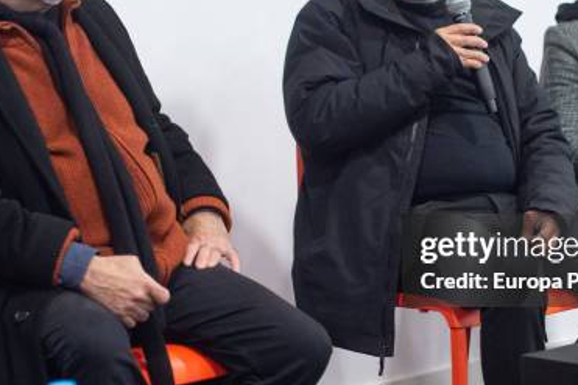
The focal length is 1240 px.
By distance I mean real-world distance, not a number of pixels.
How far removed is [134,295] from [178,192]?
1.24 ft

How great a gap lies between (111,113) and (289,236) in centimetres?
106

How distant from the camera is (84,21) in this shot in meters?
2.39

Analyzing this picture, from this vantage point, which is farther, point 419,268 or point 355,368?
point 355,368

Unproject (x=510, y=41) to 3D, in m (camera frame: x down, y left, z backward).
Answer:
(-0.36, -0.53, -2.95)

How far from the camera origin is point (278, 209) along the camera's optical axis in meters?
3.28

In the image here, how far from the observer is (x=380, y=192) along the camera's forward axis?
269 cm

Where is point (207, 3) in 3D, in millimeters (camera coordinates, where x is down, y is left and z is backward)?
(-468, 201, -3072)

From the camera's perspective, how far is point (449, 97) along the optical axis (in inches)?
111

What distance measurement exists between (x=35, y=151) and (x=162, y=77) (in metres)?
0.89

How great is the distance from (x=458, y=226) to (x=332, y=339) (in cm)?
37

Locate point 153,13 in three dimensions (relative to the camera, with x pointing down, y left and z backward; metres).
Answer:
(-0.43, 0.32, -2.94)

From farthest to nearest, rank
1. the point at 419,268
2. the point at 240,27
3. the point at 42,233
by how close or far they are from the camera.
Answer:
the point at 240,27 → the point at 419,268 → the point at 42,233

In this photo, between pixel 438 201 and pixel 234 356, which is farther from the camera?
pixel 438 201

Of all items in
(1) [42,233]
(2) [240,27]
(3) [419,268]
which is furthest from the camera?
(2) [240,27]

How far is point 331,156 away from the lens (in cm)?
275

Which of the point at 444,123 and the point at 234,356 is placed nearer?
the point at 234,356

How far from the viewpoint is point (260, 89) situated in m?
3.22

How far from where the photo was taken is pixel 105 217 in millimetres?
2207

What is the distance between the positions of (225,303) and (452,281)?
594 mm

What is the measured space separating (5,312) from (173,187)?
0.48 m

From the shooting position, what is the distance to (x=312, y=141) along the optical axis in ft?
8.80

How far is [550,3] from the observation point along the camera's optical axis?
4.09 metres
